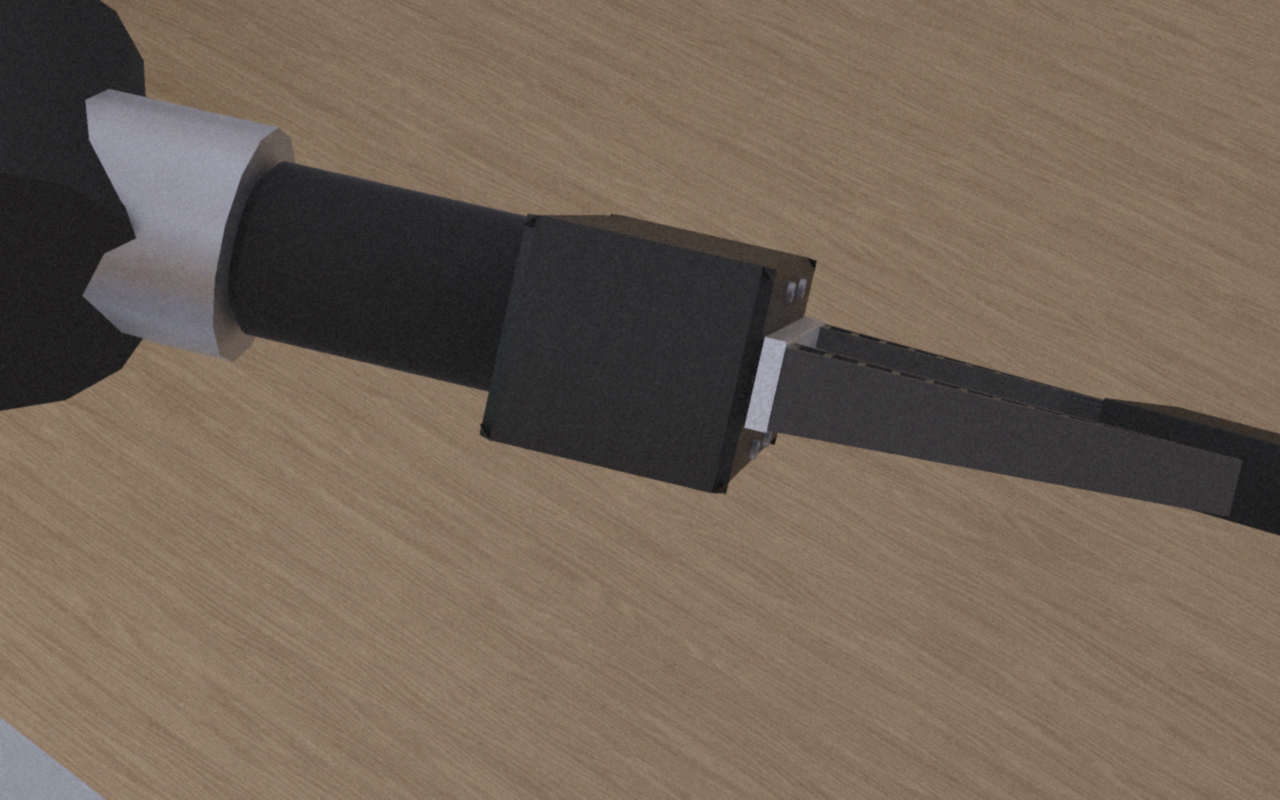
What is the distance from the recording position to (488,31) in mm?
2518

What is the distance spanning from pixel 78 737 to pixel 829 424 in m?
1.467

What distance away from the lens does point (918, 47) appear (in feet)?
8.090

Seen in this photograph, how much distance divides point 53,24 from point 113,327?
3.11 inches

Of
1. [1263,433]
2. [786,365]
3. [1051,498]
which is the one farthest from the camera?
[1051,498]

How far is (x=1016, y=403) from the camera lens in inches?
22.82

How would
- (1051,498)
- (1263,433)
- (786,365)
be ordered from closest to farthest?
(786,365)
(1263,433)
(1051,498)

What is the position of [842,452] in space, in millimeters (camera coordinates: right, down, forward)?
(165, 43, 2101)

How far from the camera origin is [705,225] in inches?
90.69

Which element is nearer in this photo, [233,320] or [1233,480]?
[1233,480]

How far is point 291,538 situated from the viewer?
6.779 feet

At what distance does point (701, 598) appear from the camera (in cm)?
200.1

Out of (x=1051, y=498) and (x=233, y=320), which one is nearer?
(x=233, y=320)

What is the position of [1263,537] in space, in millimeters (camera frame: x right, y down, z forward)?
(489, 108, 2015)

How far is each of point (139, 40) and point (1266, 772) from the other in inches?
52.00

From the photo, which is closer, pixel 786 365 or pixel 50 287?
pixel 786 365

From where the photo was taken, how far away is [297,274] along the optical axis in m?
0.623

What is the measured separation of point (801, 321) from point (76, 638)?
4.730 feet

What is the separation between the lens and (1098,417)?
26.01 inches

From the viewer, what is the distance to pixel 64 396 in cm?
65.3

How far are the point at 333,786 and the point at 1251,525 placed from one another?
1.368 metres

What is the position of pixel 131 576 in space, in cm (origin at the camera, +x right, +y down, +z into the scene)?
(-40.5, 14.1, 204.7)

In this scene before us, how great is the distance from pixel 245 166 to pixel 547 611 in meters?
1.394
